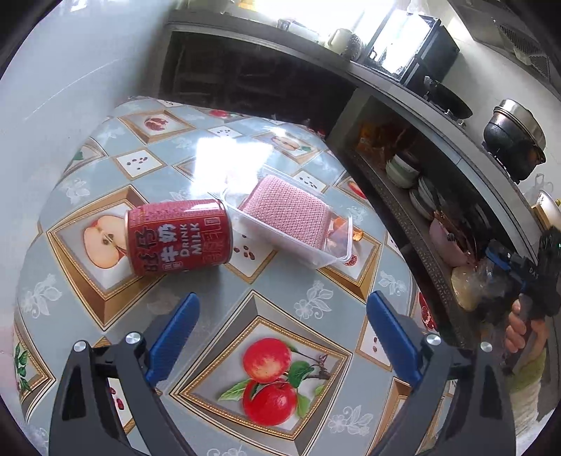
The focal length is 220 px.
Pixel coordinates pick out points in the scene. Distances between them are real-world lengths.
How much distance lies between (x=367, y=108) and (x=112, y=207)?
111.9cm

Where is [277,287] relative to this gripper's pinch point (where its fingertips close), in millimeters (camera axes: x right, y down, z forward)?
(-2, 21, 101)

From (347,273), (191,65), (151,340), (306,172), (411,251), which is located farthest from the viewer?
(191,65)

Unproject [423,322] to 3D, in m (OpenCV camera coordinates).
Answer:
(0.231, 0.140, 0.270)

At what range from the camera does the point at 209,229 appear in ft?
0.557

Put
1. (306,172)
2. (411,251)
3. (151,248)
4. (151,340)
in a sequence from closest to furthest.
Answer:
(151,340)
(151,248)
(306,172)
(411,251)

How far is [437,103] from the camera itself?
25.62 inches

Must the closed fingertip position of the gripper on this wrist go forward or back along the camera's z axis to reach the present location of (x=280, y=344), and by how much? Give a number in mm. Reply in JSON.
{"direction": "forward", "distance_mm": 60}

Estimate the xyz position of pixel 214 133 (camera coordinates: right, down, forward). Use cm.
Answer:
(-13.6, -21.1, 39.4)

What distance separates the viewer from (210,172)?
12.18 inches

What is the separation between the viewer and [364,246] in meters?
0.335

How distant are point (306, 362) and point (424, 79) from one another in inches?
47.36

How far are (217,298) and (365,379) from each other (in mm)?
188

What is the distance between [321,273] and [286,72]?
4.369ft

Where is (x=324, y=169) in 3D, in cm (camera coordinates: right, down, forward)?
(9.6, -14.5, 45.2)

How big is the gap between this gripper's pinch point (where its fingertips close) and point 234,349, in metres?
0.089

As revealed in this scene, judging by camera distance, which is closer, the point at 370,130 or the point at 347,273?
the point at 347,273

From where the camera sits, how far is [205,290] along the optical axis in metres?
0.197

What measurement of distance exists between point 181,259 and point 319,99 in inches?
59.09

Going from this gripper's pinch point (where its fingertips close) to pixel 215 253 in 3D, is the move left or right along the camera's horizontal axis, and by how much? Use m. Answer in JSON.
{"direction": "left", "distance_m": 0.055}

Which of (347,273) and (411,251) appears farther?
(411,251)

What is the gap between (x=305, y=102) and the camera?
1.273m

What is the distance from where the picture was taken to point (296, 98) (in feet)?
4.055

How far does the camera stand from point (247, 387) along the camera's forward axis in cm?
15.3

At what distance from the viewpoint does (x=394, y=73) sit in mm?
848

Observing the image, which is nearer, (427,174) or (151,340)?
(151,340)

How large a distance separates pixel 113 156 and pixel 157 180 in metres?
0.096
